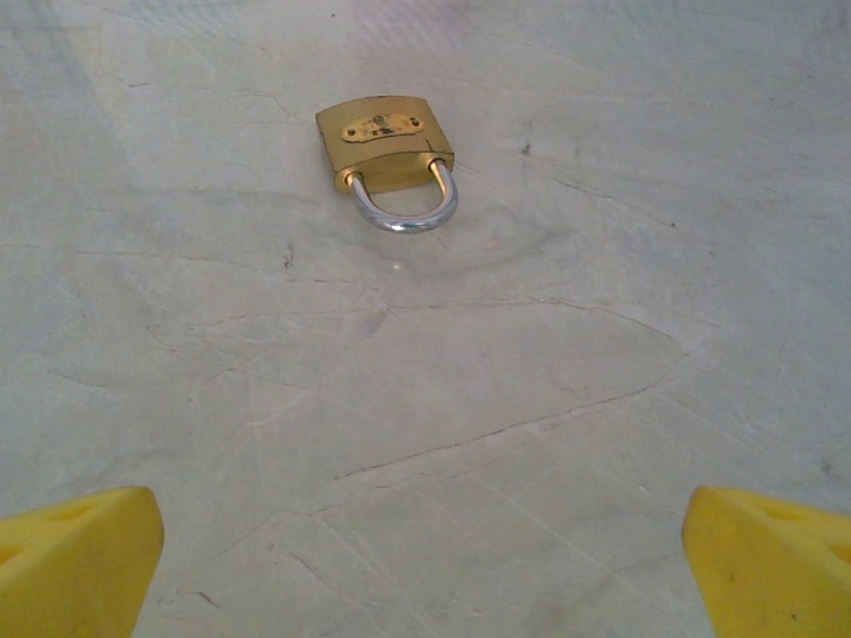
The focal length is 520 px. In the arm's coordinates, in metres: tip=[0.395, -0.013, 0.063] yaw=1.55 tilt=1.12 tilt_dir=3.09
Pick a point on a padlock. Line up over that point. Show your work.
Padlock: at (387, 156)
Going straight down, the gripper lands at: (410, 575)
Offset right in the picture ~ -0.011 m
Offset up in the picture ~ 0.141 m
Picture right, in the arm's axes = (cos(yaw), sin(yaw)) = (cos(1.55), sin(1.55)) = (0.021, 1.000)
Picture up, in the arm's axes = (-sin(yaw), cos(yaw)) = (-1.000, 0.021)
Move = offset right * picture right + offset up * picture up = -0.011 * (0.021, 1.000) + 0.141 * (-1.000, 0.021) = (-0.141, -0.008) m
Target = tip + move = (0.395, -0.013) + (-0.141, -0.008) = (0.254, -0.021) m
Length of the move = sqrt((-0.141)**2 + (-0.008)**2) = 0.141 m
Lined up before the move (within 0.02 m)? 0.141 >= 0.02, so no
